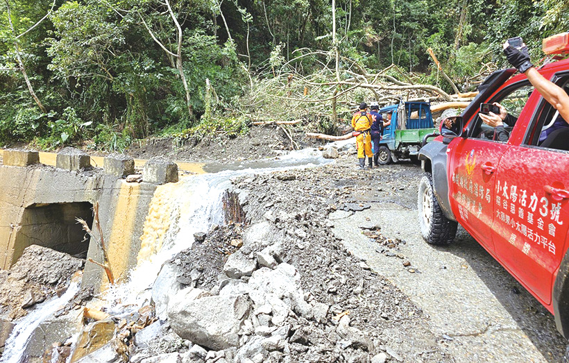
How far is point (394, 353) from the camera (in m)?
2.44
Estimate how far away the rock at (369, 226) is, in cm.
494.5
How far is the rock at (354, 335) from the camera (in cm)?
259.4
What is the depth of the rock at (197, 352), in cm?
299.4
